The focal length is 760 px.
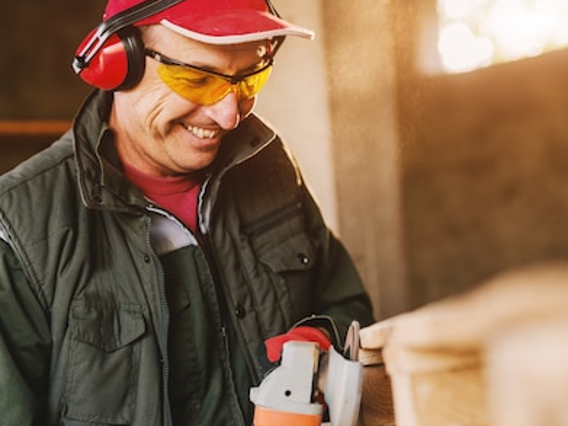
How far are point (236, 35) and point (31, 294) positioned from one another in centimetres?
66

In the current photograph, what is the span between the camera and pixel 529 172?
701cm

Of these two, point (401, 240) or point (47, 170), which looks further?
point (401, 240)

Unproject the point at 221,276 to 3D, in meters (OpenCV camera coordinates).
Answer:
(-0.15, 0.15, 1.78)

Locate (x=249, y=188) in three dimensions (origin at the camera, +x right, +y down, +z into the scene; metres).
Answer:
(-0.09, -0.06, 1.94)

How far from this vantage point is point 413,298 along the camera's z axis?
7.33 meters

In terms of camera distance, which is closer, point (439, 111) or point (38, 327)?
point (38, 327)

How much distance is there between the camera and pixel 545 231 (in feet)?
22.6

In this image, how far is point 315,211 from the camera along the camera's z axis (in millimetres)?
2065

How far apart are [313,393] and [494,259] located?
6165mm

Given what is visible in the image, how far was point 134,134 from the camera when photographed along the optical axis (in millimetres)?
1729

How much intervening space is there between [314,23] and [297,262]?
1.30 metres

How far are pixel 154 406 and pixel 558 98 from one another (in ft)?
20.3

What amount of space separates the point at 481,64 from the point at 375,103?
14.5 ft

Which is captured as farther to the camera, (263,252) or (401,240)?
(401,240)

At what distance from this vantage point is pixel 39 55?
19.5 ft

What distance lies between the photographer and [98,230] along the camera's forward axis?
1.62 meters

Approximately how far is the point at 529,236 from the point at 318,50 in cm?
466

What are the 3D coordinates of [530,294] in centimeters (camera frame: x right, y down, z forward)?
(17, 5, 52)

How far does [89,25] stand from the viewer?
20.2 ft

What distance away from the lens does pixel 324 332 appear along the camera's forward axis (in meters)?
1.65

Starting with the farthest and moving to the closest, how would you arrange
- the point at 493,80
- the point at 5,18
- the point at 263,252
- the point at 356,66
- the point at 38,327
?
the point at 493,80 → the point at 5,18 → the point at 356,66 → the point at 263,252 → the point at 38,327

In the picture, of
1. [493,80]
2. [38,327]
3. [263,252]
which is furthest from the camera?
[493,80]
